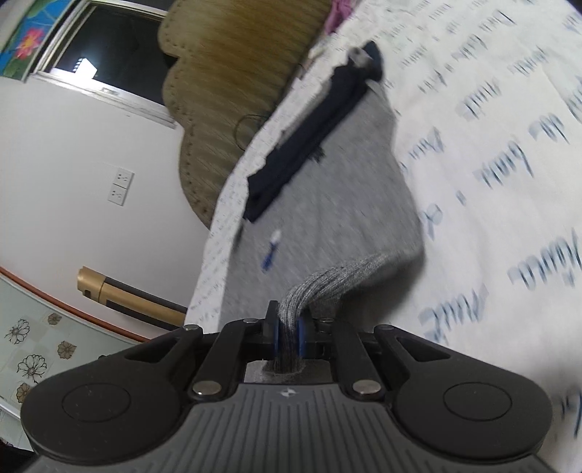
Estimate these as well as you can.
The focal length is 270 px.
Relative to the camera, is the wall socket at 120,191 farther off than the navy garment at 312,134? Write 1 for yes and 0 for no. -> 1
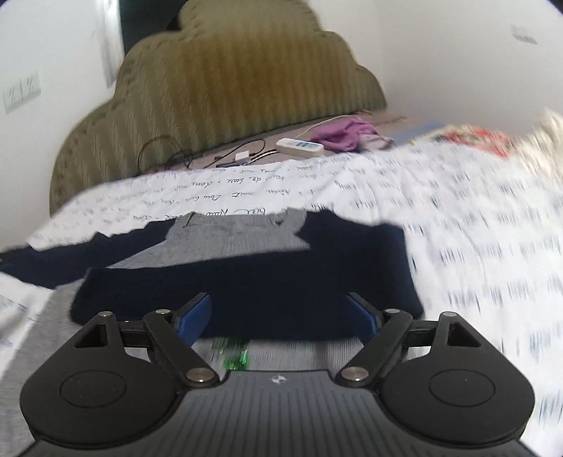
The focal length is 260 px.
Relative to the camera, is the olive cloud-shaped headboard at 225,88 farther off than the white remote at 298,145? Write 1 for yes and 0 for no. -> 1
